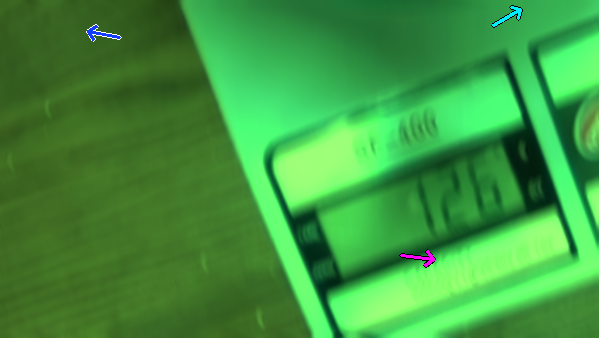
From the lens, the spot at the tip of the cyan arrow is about 17.2 cm away.
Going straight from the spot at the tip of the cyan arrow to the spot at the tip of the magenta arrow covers 6.8 cm.
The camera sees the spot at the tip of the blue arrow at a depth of 21.9 cm.
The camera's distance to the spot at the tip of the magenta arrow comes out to 17.9 cm.
